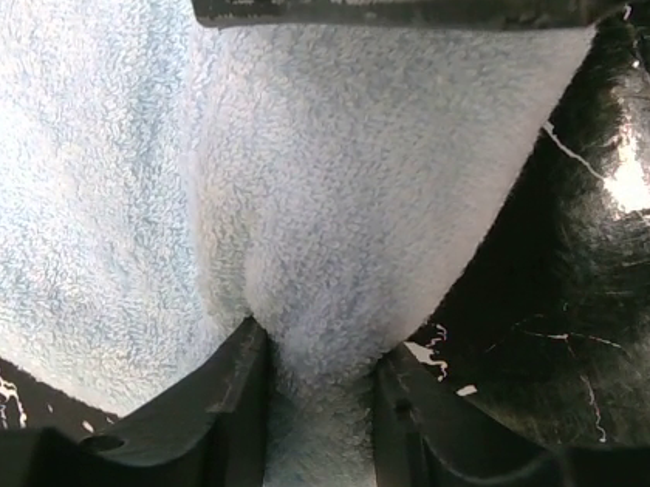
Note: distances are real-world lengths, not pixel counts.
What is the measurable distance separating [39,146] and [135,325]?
0.167 ft

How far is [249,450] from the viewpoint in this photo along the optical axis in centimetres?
9.0

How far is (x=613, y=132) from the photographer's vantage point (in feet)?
0.42

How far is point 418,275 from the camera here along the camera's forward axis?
114 millimetres

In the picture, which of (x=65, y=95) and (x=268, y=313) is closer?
(x=268, y=313)

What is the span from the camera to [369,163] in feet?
0.36

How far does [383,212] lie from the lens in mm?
110

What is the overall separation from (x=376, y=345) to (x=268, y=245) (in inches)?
1.15

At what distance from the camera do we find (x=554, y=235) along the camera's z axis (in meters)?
0.14

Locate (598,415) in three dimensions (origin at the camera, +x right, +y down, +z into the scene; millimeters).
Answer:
(65, 41, 140)

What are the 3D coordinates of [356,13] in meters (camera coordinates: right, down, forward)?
(0.004, -0.027, 0.072)

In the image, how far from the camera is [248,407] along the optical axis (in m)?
0.09

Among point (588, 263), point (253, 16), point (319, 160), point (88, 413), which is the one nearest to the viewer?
point (253, 16)

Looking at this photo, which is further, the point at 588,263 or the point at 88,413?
the point at 88,413

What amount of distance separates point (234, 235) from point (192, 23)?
0.05 metres

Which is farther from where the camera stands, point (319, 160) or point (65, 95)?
point (65, 95)

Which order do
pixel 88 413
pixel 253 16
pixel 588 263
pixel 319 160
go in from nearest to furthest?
pixel 253 16, pixel 319 160, pixel 588 263, pixel 88 413

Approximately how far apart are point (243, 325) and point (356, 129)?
5.1 cm

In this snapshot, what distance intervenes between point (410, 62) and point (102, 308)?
3.92 inches

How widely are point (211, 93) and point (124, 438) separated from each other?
7.5 cm

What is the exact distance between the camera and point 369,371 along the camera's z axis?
0.12 meters

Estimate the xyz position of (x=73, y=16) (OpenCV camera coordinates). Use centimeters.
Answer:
(-5.9, -5.3, 14.2)

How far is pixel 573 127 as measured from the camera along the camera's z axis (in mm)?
131
